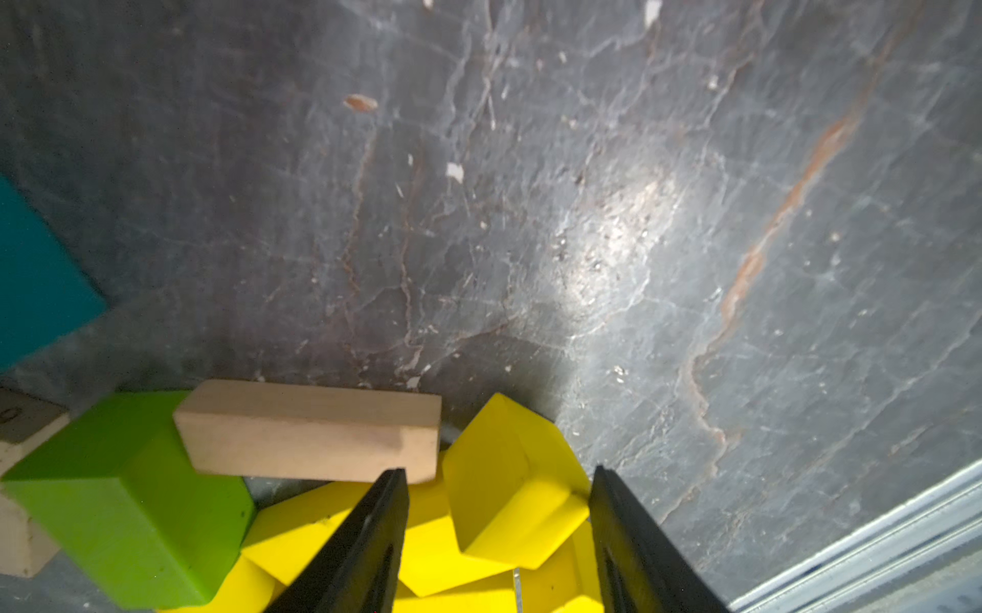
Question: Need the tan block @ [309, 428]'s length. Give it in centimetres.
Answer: 7.3 centimetres.

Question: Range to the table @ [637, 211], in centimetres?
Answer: 8.8 centimetres.

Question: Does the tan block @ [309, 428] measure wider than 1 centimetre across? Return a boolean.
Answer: True

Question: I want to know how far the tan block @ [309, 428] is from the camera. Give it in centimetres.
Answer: 9.7 centimetres.

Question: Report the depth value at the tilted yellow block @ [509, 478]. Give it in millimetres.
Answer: 89 millimetres.

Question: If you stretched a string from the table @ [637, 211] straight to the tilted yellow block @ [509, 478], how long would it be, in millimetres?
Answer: 73 millimetres.

